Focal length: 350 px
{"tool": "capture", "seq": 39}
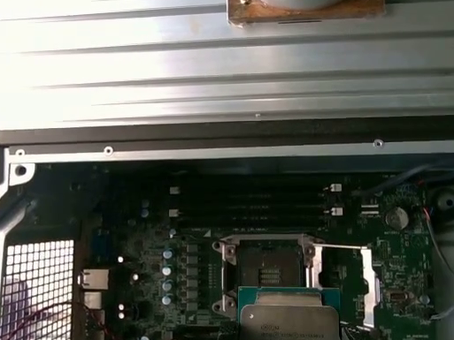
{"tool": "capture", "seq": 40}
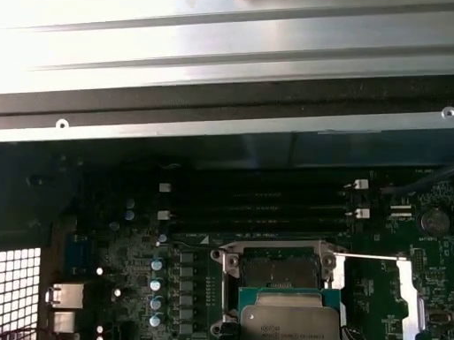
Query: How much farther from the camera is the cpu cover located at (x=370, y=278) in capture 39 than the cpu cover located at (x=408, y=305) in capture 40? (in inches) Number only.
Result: 2.0
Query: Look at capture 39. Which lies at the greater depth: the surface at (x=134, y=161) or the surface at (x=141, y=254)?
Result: surface at (x=141, y=254)
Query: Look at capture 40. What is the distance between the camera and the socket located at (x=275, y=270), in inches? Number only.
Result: 10.0
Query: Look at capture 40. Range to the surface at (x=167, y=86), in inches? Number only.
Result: 5.1
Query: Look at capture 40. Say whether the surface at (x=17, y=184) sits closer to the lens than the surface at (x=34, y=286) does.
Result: yes
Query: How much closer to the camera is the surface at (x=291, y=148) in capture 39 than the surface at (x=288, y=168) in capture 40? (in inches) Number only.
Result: 3.6
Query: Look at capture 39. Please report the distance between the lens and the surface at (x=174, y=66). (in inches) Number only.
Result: 14.7
